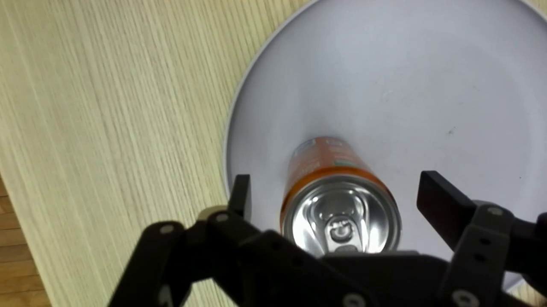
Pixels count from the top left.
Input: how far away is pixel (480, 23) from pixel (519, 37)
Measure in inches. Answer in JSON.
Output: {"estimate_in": 1.1}
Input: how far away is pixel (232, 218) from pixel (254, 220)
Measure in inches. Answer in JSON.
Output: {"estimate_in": 5.5}
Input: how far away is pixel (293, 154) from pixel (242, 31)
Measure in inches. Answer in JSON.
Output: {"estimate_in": 3.9}
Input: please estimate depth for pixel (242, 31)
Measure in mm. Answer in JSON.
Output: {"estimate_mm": 232}
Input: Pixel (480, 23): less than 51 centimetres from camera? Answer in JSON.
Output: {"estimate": true}
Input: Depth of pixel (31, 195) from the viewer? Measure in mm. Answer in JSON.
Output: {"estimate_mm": 261}
